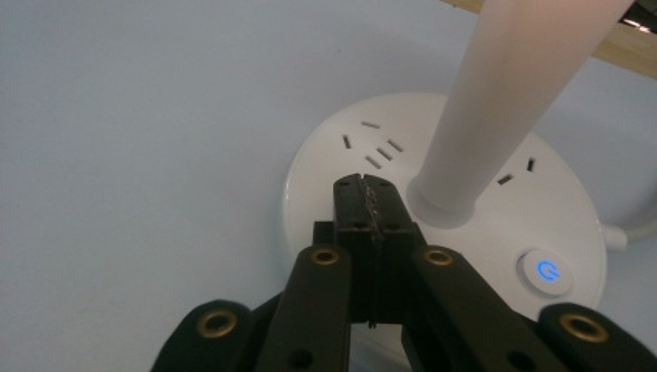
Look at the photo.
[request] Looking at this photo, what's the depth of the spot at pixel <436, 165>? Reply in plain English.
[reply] The estimated depth of the spot at pixel <436, 165> from the camera is 10.2 centimeters.
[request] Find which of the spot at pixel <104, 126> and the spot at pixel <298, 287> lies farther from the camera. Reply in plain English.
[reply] Of the spot at pixel <104, 126> and the spot at pixel <298, 287>, the camera is farther from the spot at pixel <104, 126>.
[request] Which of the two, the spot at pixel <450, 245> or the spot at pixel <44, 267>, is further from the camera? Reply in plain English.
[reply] Checking the spot at pixel <450, 245> against the spot at pixel <44, 267>, the farther from the camera turns out to be the spot at pixel <44, 267>.
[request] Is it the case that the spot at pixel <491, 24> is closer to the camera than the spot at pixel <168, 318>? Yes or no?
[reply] Yes
